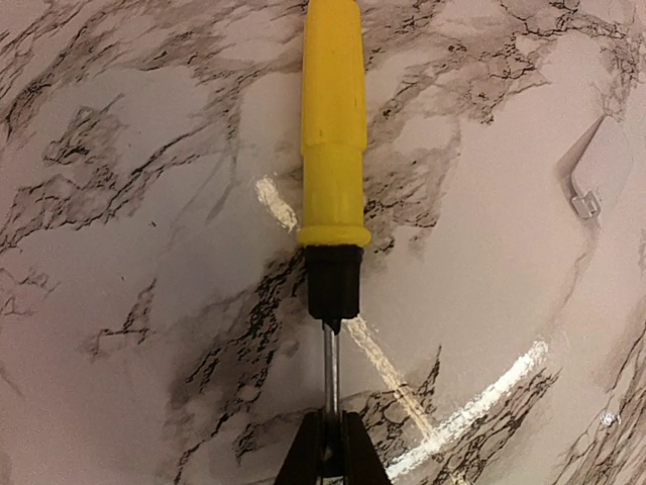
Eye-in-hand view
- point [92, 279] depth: 89 millimetres
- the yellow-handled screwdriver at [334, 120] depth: 85 millimetres
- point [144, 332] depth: 91 millimetres
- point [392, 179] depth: 102 millimetres
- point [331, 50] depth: 86 millimetres
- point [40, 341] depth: 85 millimetres
